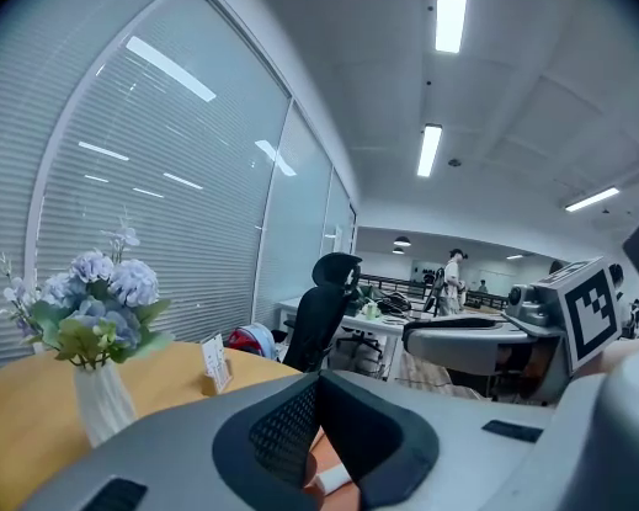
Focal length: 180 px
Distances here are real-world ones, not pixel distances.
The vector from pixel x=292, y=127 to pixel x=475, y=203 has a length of 3.89 meters.
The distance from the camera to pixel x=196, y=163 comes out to 0.73 meters.
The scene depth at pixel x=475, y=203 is 3.18 meters.
